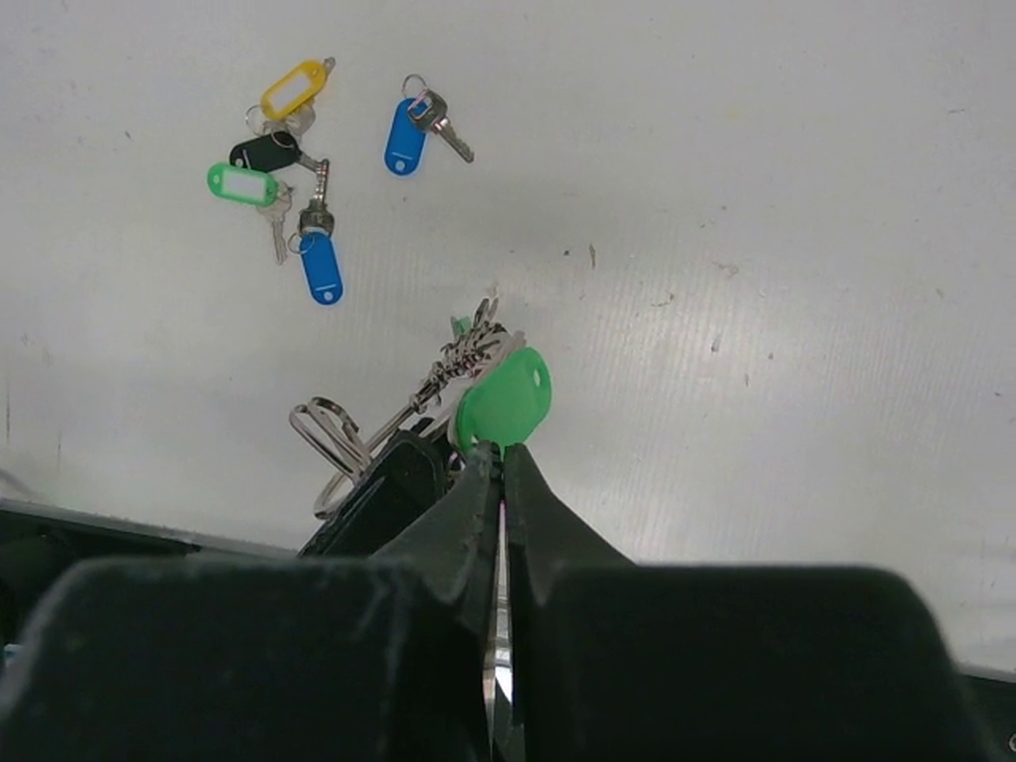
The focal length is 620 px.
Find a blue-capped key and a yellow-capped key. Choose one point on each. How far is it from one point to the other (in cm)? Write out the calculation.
Blue-capped key: at (315, 245), depth ≈ 40.8 cm
Yellow-capped key: at (308, 78), depth ≈ 39.3 cm
Gap in the image plane ≈ 10.4 cm
Depth gap = 40.8 − 39.3 = 1.5 cm
Total distance = √(gap in the image plane² + depth gap²) = √(10.4² + 1.5²) = 10.5 cm
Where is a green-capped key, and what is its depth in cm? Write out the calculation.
Location: (234, 183)
Opposite edges: (206, 176), (276, 193)
Size in the image = √((276 − 206)² + (193 − 176)²) = 72 px
Physical size ≈ 5.0 cm
Depth = focal length × physical size ÷ size in the image = 620 × 5.0 ÷ 72 = 43.1 cm
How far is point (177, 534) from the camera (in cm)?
45.0
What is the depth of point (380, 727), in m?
0.03
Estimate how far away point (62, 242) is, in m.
0.43
